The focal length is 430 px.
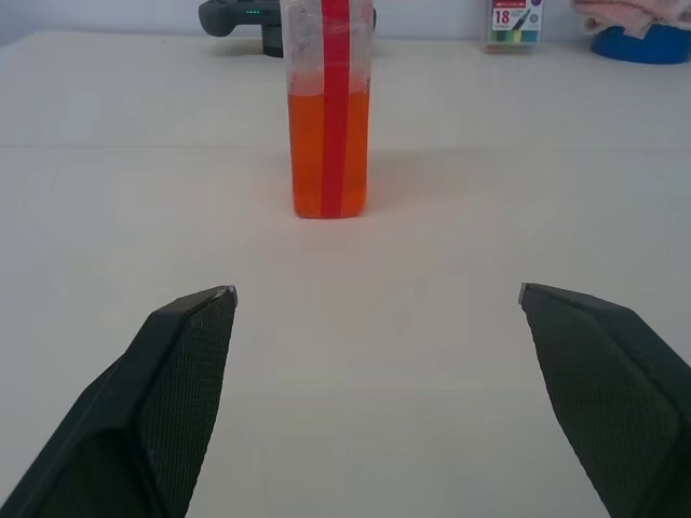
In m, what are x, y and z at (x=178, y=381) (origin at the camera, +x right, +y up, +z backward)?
(-0.027, -0.020, -0.069)

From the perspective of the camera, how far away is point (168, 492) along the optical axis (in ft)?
0.21

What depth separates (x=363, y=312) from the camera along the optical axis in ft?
0.61

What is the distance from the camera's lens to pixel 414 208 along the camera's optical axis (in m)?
0.26

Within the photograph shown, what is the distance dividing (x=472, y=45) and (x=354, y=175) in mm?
480

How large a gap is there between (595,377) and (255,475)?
3.28 inches

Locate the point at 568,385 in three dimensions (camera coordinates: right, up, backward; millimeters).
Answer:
(43, -24, -81)

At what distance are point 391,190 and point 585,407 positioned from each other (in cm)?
21.3

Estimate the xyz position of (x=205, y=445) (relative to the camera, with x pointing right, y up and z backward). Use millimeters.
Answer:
(-26, -35, -79)

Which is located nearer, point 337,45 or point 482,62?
point 337,45

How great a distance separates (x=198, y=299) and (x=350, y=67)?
0.520 ft

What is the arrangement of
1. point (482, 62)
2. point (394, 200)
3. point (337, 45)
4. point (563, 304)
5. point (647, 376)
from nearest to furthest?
point (647, 376), point (563, 304), point (337, 45), point (394, 200), point (482, 62)

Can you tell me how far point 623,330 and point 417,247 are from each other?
0.522 feet

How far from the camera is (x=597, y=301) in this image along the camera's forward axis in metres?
0.08

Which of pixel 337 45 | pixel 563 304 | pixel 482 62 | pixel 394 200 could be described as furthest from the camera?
pixel 482 62

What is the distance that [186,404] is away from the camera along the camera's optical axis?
71 millimetres

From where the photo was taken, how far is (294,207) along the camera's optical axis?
0.25 m

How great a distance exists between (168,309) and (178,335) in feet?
0.04

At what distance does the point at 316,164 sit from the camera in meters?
0.23

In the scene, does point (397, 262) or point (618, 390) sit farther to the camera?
point (397, 262)

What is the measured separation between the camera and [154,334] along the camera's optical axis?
7.1 centimetres

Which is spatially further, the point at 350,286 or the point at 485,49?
the point at 485,49

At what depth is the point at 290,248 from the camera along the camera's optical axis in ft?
0.74
